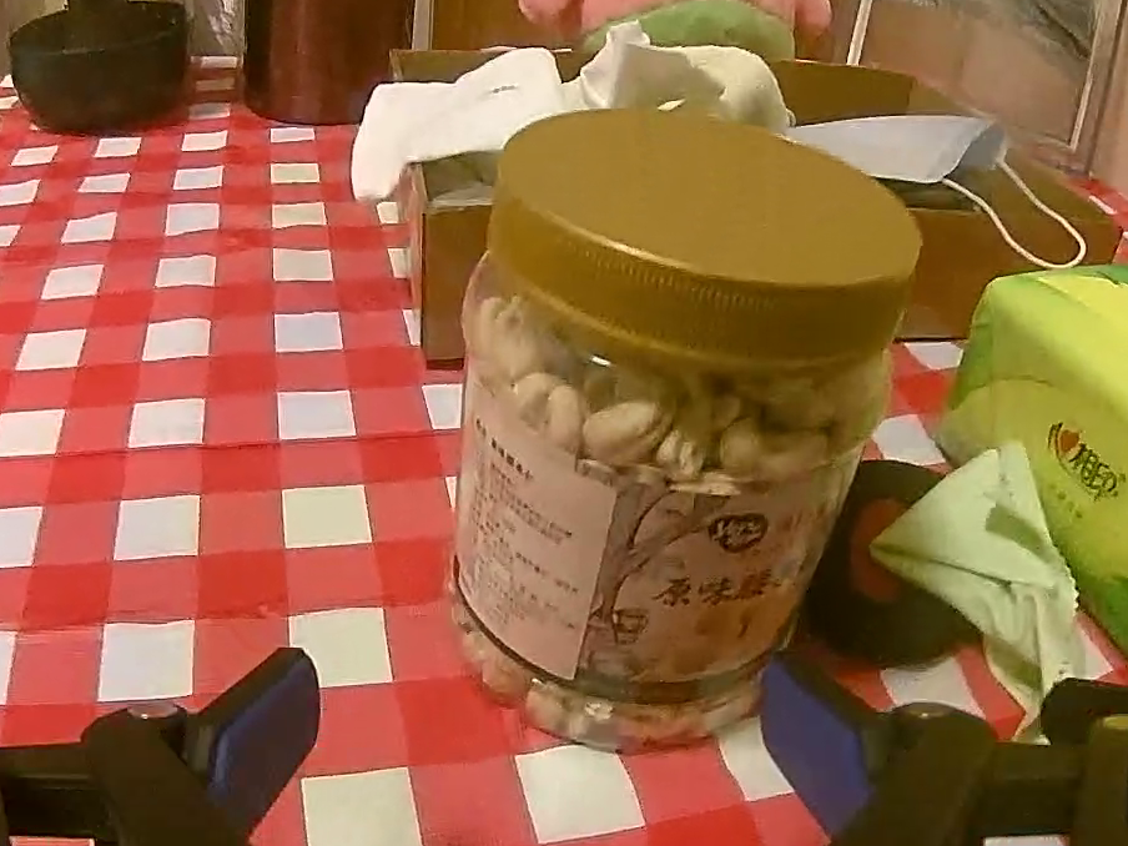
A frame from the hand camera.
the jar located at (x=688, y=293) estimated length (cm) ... 15.8
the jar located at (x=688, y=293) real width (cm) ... 8.7
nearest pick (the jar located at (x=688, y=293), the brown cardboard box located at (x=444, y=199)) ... jar
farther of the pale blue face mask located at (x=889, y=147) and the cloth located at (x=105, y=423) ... pale blue face mask
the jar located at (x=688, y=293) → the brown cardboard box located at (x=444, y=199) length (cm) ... 19.6
